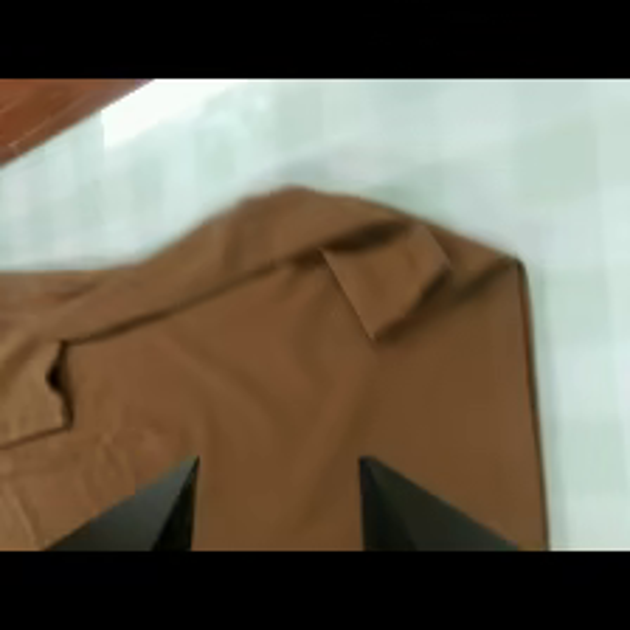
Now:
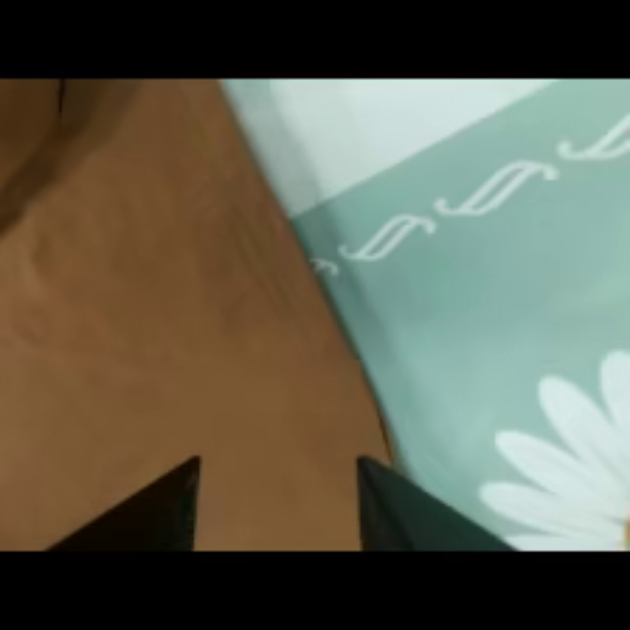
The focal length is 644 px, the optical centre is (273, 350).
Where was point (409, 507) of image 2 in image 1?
on the gripper
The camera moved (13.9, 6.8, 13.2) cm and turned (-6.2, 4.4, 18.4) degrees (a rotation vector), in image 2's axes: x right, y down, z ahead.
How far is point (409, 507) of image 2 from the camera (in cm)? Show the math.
Same point in image 1: it moves with the camera, so can't triangulate
Estimated depth ≈ 15.5 cm
